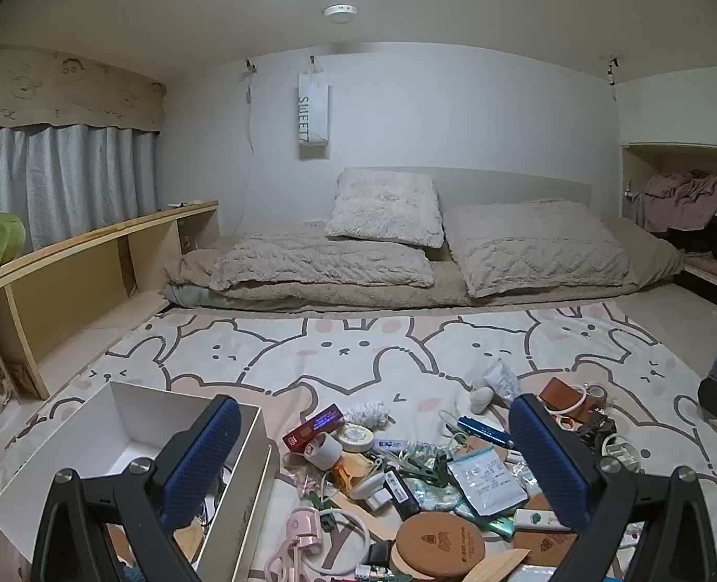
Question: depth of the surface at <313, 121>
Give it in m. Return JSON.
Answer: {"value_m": 1.072}

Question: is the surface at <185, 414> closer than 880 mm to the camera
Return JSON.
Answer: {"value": true}

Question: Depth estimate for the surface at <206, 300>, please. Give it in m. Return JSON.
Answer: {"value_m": 0.900}

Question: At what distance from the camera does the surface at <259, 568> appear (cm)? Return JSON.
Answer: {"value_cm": 23.4}

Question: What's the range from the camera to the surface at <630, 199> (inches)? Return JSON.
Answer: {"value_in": 44.0}

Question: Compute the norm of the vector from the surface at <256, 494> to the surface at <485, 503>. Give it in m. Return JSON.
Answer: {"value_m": 0.259}

